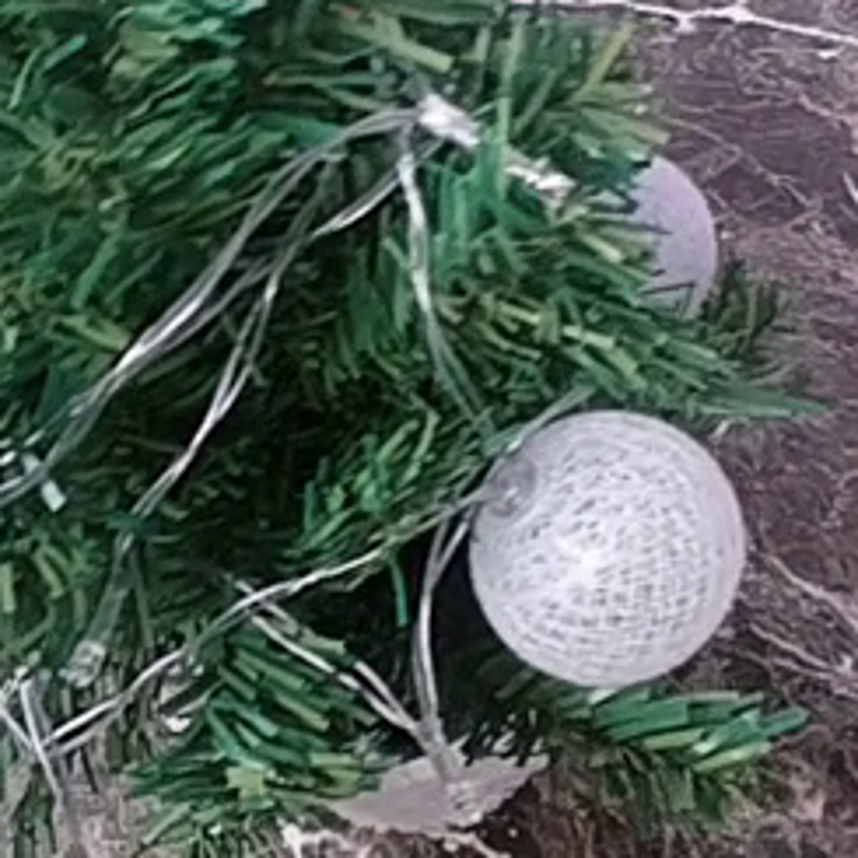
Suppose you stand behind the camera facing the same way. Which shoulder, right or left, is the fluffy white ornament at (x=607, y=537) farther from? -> left
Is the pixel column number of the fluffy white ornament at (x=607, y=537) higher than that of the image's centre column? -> yes
